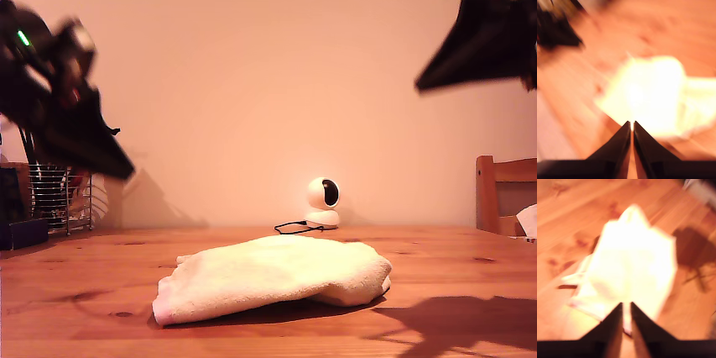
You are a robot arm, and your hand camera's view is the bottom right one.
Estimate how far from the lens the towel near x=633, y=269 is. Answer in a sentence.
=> The camera is 30.4 cm from the towel near x=633, y=269.
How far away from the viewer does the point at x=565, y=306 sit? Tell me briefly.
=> 23.2 cm from the camera.
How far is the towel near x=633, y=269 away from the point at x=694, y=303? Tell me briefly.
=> Somewhere around 13.3 cm.
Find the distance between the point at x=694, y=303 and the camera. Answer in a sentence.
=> The camera is 32.0 cm from the point at x=694, y=303.
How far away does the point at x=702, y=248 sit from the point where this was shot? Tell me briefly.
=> Roughly 40.6 cm from the viewpoint.
